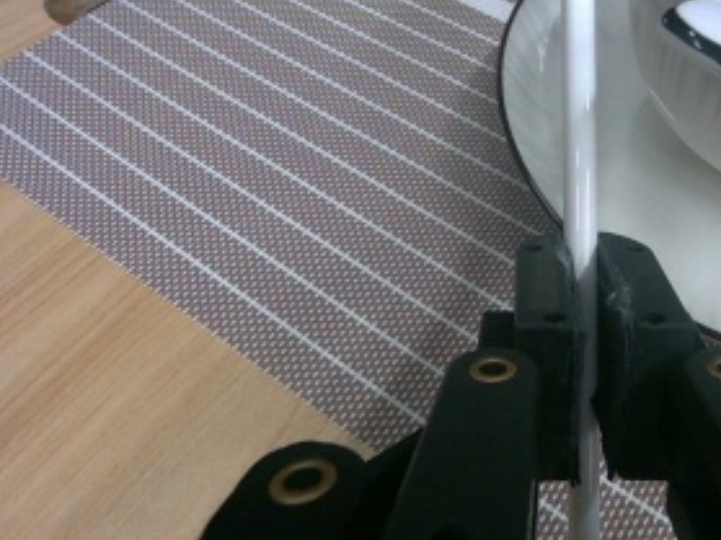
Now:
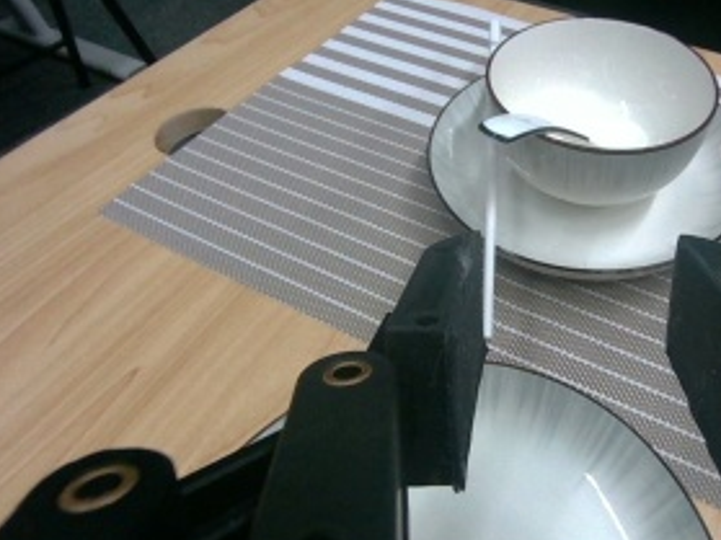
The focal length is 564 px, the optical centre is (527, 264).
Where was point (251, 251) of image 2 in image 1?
[171, 219]
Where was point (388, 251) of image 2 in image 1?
[408, 242]
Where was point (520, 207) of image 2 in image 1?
[656, 185]
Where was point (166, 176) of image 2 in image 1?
[51, 63]
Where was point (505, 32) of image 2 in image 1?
out of view
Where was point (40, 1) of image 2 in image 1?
out of view
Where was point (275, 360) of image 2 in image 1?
[179, 453]
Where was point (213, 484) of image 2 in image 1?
on the gripper
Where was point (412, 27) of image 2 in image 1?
out of view
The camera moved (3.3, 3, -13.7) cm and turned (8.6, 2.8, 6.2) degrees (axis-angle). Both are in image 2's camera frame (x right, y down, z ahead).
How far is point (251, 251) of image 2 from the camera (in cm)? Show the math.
Match in image 1: (171, 219)
Lens distortion: small
Corrected for the turn = (171, 219) rotated by (-8.6, -2.8, -6.2) degrees = (131, 345)
Shift in x = 131 - 251 = -120 px
Pixels from centre = 131 - 527 = -396 px
Depth = (focal length * move right - pixels from centre * move ahead) / shift = (564 * 3.3 - (-396) * (-13.7)) / (-120) = (1861.2 - 5425.2) / (-120) = -3564 / (-120) = 29.7 cm
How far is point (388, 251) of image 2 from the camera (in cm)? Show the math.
Match in image 1: (408, 242)
Lens distortion: small
Corrected for the turn = (408, 242) rotated by (-8.6, -2.8, -6.2) degrees = (381, 342)
Shift in y = 342 - 251 = 91 px
Pixels from centre = 342 - 264 = 78 px
Depth = (focal length * move down - pixels from centre * move ahead) / shift = (564 * 3 - 78 * (-13.7)) / 91 = (1692 - (-1068.6)) / 91 = 2760.6 / 91 = 30.3 cm
